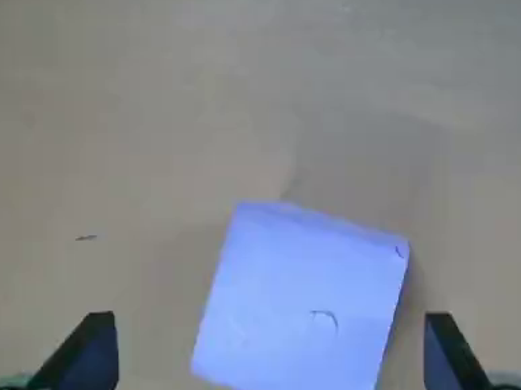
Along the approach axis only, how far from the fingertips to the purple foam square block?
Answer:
1.6 centimeters
